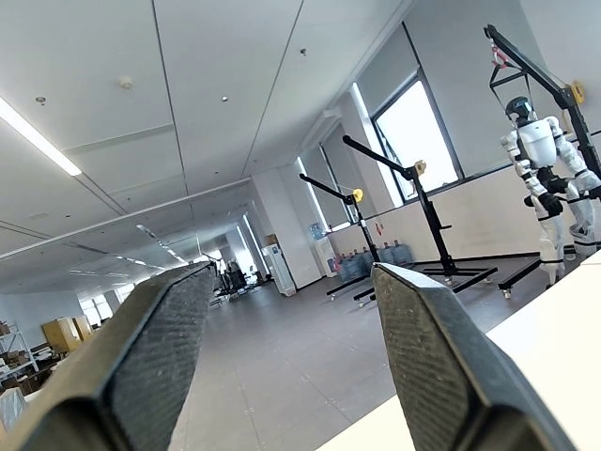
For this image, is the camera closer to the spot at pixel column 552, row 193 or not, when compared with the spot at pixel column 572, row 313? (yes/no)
No.
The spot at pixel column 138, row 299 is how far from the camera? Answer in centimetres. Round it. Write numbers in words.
Seven centimetres.
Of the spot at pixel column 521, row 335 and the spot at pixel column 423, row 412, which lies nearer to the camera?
The spot at pixel column 423, row 412.
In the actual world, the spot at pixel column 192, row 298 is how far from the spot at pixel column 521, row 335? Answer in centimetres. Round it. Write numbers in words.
Sixty-one centimetres.
